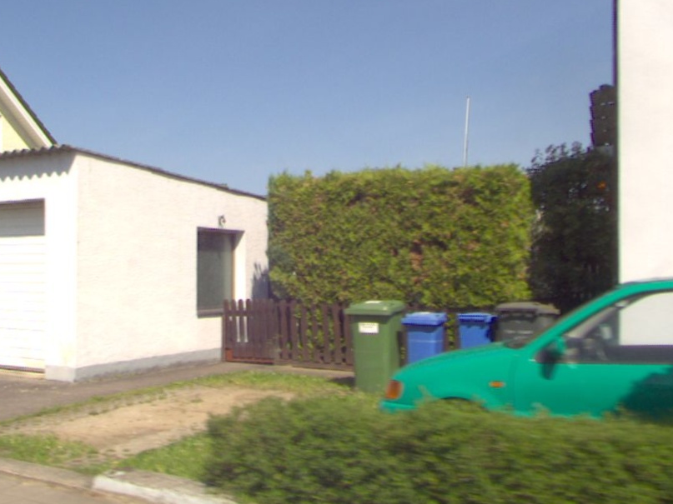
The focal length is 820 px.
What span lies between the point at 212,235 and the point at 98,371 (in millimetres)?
3462

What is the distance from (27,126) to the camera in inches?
842

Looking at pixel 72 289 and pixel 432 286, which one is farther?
pixel 432 286

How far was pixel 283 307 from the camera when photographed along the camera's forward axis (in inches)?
490

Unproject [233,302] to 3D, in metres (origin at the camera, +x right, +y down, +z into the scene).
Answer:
(-1.66, 0.78, 12.86)

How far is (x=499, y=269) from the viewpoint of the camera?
431 inches

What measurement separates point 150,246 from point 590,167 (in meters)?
7.25

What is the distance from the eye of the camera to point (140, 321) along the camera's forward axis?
11065mm

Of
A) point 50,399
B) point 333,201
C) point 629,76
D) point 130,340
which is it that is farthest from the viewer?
point 333,201

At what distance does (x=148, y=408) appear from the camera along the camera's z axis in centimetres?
859

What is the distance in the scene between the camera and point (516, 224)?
1105 centimetres

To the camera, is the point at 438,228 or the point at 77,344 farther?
the point at 438,228

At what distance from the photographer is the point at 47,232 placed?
10529 millimetres

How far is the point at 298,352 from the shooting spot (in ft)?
40.4

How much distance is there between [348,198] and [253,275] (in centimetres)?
274

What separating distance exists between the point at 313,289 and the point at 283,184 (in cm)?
160

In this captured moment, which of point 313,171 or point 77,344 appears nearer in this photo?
point 77,344

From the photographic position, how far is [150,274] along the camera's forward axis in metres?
11.3

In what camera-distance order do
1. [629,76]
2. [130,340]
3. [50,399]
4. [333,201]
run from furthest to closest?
[333,201]
[130,340]
[629,76]
[50,399]

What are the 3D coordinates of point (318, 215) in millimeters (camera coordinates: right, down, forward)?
(-305, -515, 12081)

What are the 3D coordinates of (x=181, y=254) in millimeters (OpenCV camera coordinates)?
(-2316, 43, 11953)

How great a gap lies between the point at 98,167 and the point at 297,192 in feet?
10.3

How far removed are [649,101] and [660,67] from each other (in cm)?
37
